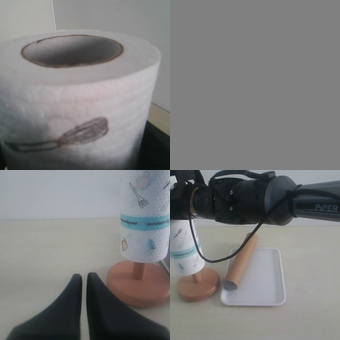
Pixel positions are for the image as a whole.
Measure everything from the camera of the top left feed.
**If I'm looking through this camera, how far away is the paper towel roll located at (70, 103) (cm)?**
About 5.7 cm

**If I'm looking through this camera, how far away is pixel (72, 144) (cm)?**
About 6.3 cm

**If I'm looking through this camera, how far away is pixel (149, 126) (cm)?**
About 8.7 cm

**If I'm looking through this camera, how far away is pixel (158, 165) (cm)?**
About 8.0 cm

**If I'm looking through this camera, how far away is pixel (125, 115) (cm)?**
About 6.7 cm

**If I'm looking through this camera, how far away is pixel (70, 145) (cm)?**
About 6.3 cm

